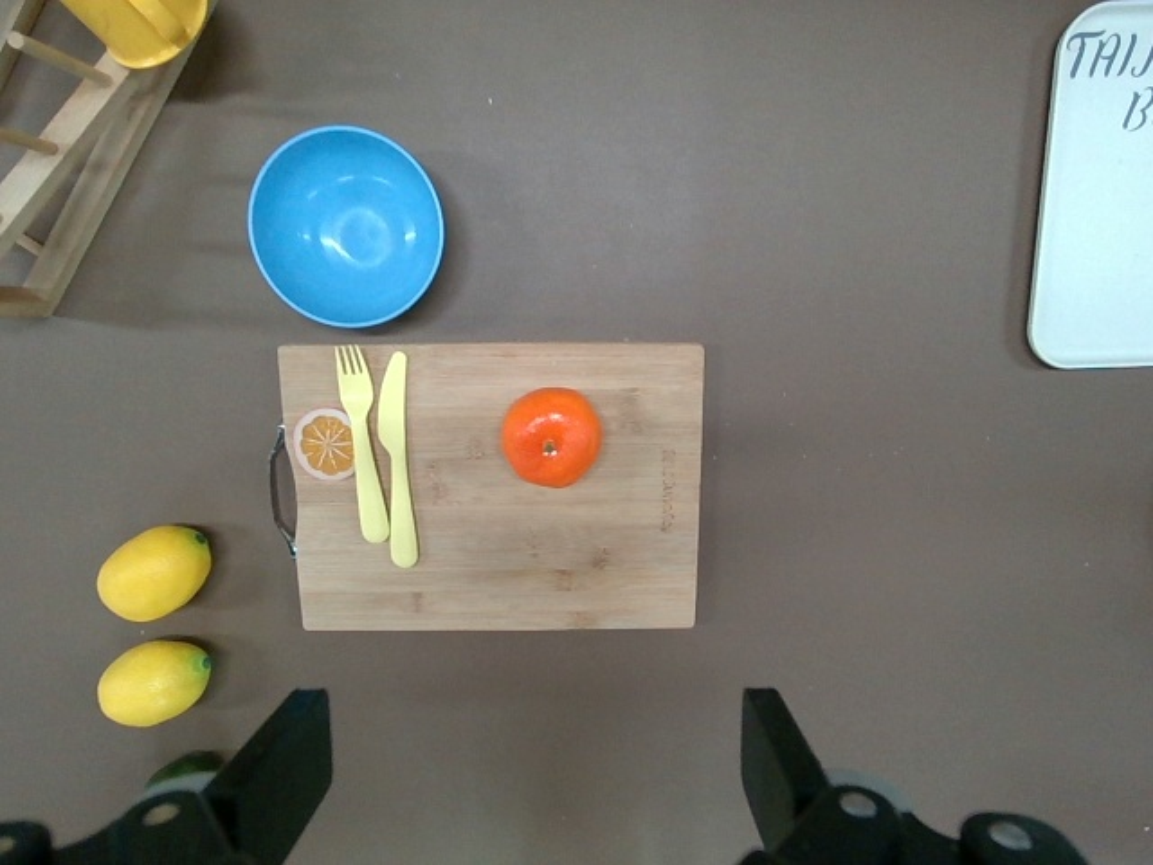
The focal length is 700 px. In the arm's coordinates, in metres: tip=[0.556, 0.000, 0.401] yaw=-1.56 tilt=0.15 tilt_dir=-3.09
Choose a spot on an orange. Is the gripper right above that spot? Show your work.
Orange: at (550, 433)
Going straight down, the gripper lands at: (564, 418)
Offset right in the picture ≈ -0.011 m
Offset up in the picture ≈ -0.010 m
Picture right, in the arm's axes = (cos(yaw), sin(yaw)) = (cos(-1.56), sin(-1.56)) = (0.011, -1.000)
Picture up, in the arm's axes = (-sin(yaw), cos(yaw)) = (1.000, 0.011)
Move = offset right × picture right + offset up × picture up = -0.011 × (0.011, -1.000) + (-0.010) × (1.000, 0.011) = (-0.010, 0.011) m
New position = tip + move = (0.556, 0.000) + (-0.010, 0.011) = (0.546, 0.011) m
Distance to move = √((-0.010)² + 0.011²) = 0.015 m
Lined up (within 0.02 m)? 0.015 < 0.02, so yes
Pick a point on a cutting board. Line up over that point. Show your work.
Cutting board: at (590, 554)
Going straight down, the gripper lands at: (564, 418)
Offset right in the picture ≈ 0.017 m
Offset up in the picture ≈ -0.123 m
Picture right, in the arm's axes = (cos(yaw), sin(yaw)) = (cos(-1.56), sin(-1.56)) = (0.011, -1.000)
Picture up, in the arm's axes = (-sin(yaw), cos(yaw)) = (1.000, 0.011)
Move = offset right × picture right + offset up × picture up = 0.017 × (0.011, -1.000) + (-0.123) × (1.000, 0.011) = (-0.123, -0.018) m
New position = tip + move = (0.556, 0.000) + (-0.123, -0.018) = (0.433, -0.018) m
Distance to move = √((-0.123)² + (-0.018)²) = 0.124 m
Lined up before moving (within 0.02 m)? 0.124 ≥ 0.02, so no
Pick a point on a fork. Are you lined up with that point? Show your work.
Fork: at (354, 377)
Going straight down, the gripper lands at: (564, 418)
Offset right in the picture ≈ -0.162 m
Offset up in the picture ≈ 0.026 m
Picture right, in the arm's axes = (cos(yaw), sin(yaw)) = (cos(-1.56), sin(-1.56)) = (0.011, -1.000)
Picture up, in the arm's axes = (-sin(yaw), cos(yaw)) = (1.000, 0.011)
Move = offset right × picture right + offset up × picture up = -0.162 × (0.011, -1.000) + 0.026 × (1.000, 0.011) = (0.024, 0.162) m
New position = tip + move = (0.556, 0.000) + (0.024, 0.162) = (0.580, 0.162) m
Distance to move = √(0.024² + 0.162²) = 0.164 m
Lined up (within 0.02 m)? 0.164 ≥ 0.02, so no
